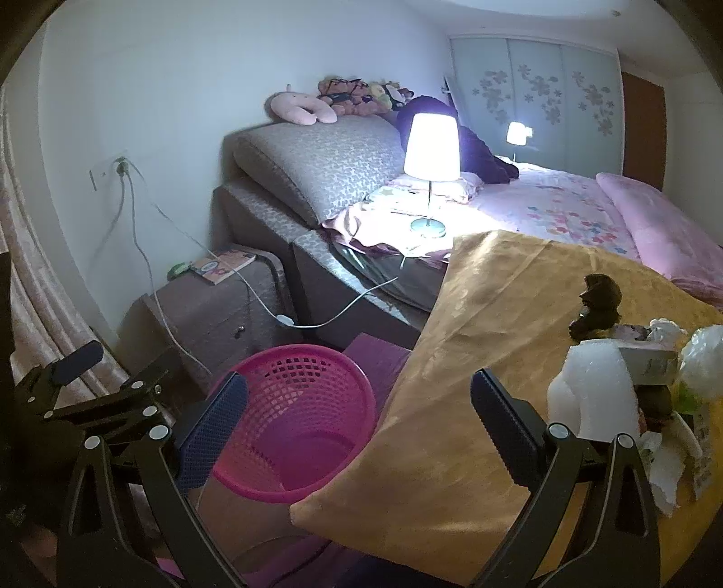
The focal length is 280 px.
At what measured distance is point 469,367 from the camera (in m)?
0.225

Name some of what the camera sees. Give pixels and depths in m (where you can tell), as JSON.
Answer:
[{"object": "clear plastic bag", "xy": [705, 358]}, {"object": "small carton", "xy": [651, 360]}, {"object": "basket", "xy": [298, 425], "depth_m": 0.421}]

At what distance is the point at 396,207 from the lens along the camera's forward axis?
0.991 metres

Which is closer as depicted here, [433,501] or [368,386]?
[433,501]

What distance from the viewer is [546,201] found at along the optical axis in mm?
1015

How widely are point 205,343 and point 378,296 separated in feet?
1.810

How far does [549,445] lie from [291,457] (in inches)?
17.09

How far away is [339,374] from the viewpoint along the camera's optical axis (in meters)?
0.352

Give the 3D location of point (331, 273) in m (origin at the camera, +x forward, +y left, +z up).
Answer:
(0.853, 0.084, 0.073)

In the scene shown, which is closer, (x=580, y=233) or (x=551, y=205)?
(x=580, y=233)

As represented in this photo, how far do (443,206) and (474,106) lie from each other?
2.871m

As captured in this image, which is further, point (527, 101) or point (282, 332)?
point (527, 101)

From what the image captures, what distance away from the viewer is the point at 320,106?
3.612 ft

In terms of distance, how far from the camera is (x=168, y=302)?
2.476 feet

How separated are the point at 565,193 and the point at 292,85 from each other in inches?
60.55

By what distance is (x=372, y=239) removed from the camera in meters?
0.847

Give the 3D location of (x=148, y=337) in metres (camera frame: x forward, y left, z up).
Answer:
(0.865, 0.836, -0.158)

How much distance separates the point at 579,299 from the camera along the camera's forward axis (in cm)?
27.0
